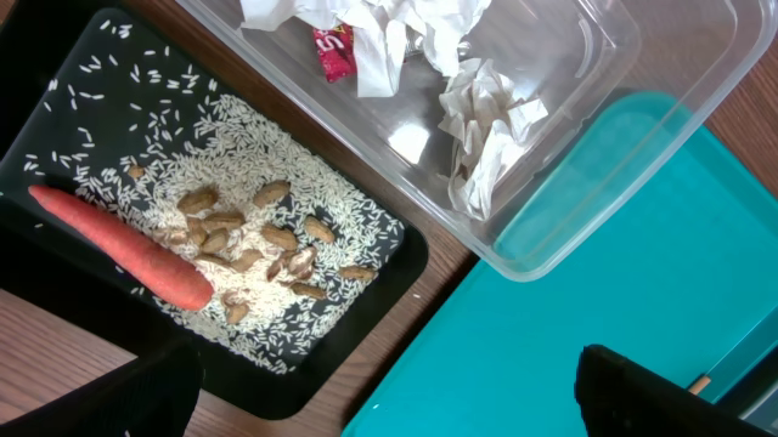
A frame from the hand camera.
In the camera image, which way should you move to go from the carrot toward the red wrapper, right or left?
right
If pixel rows were numbered from the bottom of the photo upward, which of the carrot or the red wrapper would sit on a lower-numbered row?
the carrot
Which way should the camera turn, right or left, for the carrot to leave the frame before whatever is at the centre of the current view does?
right
Ranking the objects by how close they appear to the image's bottom edge, closest first, does the red wrapper rank above the carrot?
no
